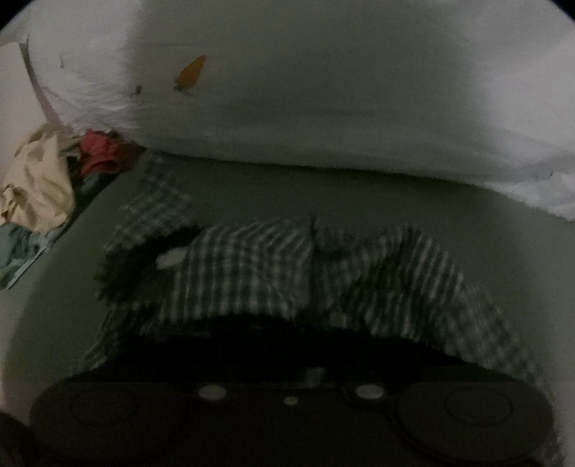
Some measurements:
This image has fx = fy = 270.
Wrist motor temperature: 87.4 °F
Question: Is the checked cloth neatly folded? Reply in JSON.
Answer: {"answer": "no"}

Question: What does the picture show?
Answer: A dark checked cloth lies crumpled on a grey surface in front of a pale backdrop, with some other fabrics at the left and the dark gripper at the bottom.

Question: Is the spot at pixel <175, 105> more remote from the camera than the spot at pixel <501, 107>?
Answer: yes

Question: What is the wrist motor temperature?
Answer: The wrist motor temperature is 87.4 °F.

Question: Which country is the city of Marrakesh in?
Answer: Morocco

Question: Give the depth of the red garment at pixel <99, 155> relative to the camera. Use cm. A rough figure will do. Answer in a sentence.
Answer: The camera sees the red garment at pixel <99, 155> at a depth of 41 centimeters.

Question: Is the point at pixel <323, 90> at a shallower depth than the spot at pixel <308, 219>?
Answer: yes

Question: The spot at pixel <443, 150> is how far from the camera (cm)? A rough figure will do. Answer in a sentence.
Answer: The spot at pixel <443, 150> has a depth from the camera of 22 centimeters.

